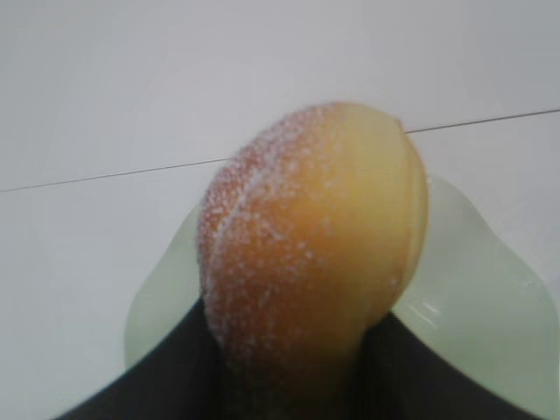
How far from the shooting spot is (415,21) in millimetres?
345

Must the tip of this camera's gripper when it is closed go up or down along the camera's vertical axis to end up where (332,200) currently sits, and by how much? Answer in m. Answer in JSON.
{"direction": "up", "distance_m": 0.031}

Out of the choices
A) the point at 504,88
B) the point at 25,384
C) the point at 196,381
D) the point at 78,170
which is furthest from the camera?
the point at 78,170

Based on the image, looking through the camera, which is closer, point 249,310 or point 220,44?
point 249,310

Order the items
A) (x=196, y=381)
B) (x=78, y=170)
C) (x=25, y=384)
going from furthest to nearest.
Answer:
(x=78, y=170) > (x=25, y=384) > (x=196, y=381)

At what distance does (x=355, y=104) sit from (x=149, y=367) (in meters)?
0.279

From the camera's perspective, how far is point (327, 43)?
35.0cm

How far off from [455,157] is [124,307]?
0.814 ft

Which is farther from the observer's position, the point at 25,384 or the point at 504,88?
the point at 504,88

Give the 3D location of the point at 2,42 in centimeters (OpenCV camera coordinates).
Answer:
(-26.1, -14.4, 40.6)

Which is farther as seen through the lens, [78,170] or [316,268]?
[78,170]

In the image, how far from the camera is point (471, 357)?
0.234 m

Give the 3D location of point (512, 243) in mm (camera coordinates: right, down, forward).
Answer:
(145, 30, 272)

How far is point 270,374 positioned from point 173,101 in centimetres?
30.1

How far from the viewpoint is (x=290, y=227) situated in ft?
0.256

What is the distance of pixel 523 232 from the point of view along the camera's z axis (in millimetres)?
274

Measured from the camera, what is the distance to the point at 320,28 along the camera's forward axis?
0.357 m

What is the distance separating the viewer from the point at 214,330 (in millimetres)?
88

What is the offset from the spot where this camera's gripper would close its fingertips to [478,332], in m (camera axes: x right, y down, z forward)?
(0.104, 0.041, 0.113)

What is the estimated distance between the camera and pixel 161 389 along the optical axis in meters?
0.069

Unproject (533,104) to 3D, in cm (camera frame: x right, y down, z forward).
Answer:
(17.6, -6.4, 30.4)

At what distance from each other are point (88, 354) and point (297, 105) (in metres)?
0.227

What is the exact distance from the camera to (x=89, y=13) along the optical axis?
40.3cm

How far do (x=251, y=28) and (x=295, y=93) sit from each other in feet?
0.256

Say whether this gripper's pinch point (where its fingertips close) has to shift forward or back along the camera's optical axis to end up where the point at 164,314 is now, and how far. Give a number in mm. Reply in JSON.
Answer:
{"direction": "forward", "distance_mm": 126}

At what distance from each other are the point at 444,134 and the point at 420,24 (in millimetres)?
100

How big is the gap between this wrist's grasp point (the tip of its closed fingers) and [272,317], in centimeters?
4.1
